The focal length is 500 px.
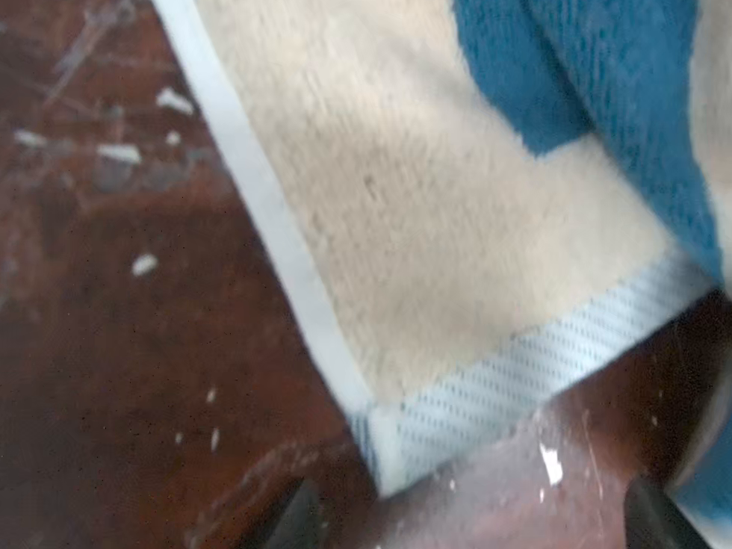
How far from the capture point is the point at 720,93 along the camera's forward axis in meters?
0.075

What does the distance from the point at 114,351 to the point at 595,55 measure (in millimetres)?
94

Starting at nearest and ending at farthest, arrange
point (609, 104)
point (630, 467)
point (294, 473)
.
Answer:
point (609, 104) → point (294, 473) → point (630, 467)

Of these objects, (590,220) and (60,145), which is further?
(590,220)

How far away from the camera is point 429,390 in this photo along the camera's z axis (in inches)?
4.31

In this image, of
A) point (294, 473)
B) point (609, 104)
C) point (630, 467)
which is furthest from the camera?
point (630, 467)

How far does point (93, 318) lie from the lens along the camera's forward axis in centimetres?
9.4

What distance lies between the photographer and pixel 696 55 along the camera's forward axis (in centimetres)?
7.4

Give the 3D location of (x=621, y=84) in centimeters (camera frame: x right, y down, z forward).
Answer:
(4.6, -3.2, 8.1)

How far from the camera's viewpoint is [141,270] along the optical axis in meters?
0.094

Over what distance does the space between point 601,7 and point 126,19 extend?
78 millimetres

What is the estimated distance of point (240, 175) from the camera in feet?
0.308

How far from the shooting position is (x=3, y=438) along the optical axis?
0.094 m

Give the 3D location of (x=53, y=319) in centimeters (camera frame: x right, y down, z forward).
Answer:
(-4.7, 0.6, 9.2)

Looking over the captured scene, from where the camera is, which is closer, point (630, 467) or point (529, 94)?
point (529, 94)

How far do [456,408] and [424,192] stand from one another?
4.5 cm

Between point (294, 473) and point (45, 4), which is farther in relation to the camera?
point (294, 473)

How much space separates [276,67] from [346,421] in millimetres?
64

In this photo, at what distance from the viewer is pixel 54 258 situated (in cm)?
9.1

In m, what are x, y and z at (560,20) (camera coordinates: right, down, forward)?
(0.034, -0.042, 0.080)

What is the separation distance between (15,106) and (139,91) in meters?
0.016

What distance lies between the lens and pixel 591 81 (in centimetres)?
8.3
